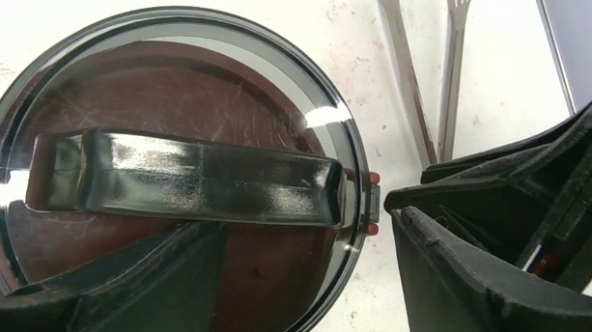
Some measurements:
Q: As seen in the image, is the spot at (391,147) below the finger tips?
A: No.
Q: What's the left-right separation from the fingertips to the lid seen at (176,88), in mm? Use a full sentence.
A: I need to move sideways to line up with the lid, and the move is 51 mm left.
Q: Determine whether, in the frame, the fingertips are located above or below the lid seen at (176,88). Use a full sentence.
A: In the frame, the fingertips are below the lid seen at (176,88).
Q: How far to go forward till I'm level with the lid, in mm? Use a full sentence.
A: The axial distance from the jaws to the lid is 41 mm.
